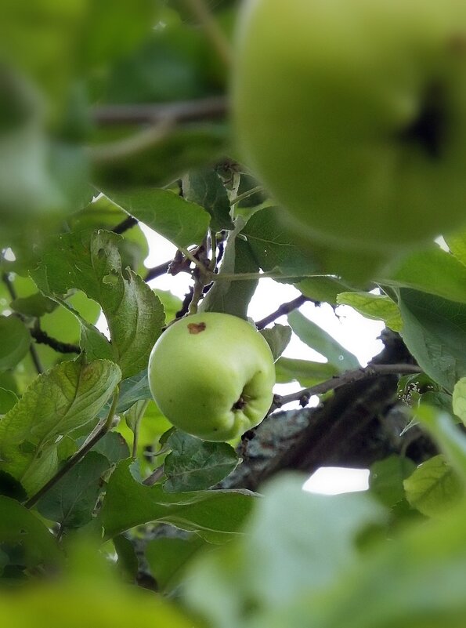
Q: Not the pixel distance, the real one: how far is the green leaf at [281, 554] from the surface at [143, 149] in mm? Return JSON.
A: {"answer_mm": 139}
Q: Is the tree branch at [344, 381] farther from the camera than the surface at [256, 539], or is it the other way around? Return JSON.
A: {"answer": "tree branch at [344, 381]"}
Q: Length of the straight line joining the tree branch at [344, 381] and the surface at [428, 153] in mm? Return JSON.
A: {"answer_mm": 421}
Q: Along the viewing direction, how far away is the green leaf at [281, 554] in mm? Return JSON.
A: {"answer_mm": 365}
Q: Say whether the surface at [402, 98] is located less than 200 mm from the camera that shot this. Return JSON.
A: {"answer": false}
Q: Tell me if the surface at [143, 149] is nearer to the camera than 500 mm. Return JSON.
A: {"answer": true}
